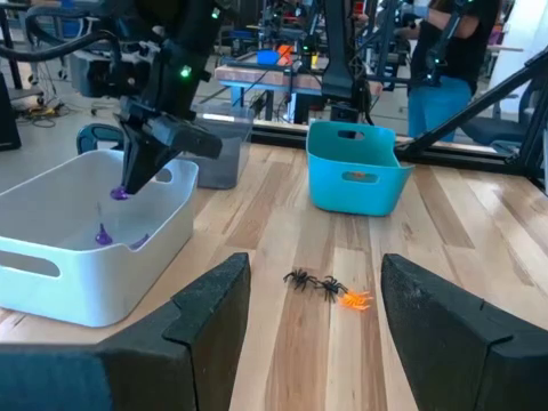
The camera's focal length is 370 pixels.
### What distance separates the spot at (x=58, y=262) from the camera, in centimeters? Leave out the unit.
27.0

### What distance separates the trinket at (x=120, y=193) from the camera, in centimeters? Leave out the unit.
40.0

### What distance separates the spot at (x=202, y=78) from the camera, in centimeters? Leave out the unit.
36.3

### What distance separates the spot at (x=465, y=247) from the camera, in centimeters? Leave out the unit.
45.6

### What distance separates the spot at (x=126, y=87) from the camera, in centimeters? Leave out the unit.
32.9

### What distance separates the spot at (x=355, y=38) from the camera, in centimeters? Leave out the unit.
61.2

